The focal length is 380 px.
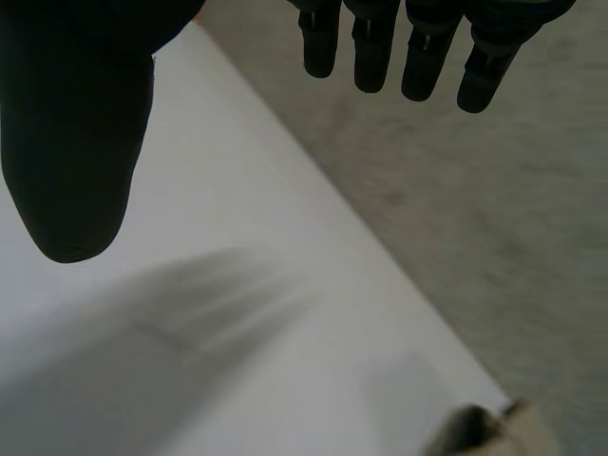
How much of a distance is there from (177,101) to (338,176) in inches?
13.29

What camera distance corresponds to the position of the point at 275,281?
351mm

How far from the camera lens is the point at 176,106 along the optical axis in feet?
1.47

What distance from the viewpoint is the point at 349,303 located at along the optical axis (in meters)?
0.43

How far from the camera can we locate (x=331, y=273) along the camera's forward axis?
0.45 m

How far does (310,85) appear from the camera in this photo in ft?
2.32

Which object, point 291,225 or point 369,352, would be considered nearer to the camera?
point 369,352

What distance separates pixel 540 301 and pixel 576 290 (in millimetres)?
51

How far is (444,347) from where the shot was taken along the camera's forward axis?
1.848ft

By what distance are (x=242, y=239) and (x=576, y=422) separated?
612 mm

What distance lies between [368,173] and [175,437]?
55.9 cm

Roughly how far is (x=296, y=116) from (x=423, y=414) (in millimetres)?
548

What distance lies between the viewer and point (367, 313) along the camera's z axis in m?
0.44

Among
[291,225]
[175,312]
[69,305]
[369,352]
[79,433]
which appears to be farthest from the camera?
[291,225]

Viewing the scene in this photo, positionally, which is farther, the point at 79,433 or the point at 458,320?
the point at 458,320

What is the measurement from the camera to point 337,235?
1.799ft

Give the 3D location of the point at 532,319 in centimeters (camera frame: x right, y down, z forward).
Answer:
(36.9, 15.1, 59.1)

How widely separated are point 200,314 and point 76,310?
8.1 cm

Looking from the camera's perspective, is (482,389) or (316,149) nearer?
(482,389)

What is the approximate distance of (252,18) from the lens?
743 mm

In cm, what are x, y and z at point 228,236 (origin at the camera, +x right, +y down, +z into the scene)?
(-6.7, 1.0, 34.6)

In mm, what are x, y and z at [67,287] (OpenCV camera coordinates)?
(-129, 35, 206)

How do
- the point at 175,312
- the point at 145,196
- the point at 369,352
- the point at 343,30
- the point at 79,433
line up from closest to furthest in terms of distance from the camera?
the point at 79,433 < the point at 175,312 < the point at 145,196 < the point at 369,352 < the point at 343,30
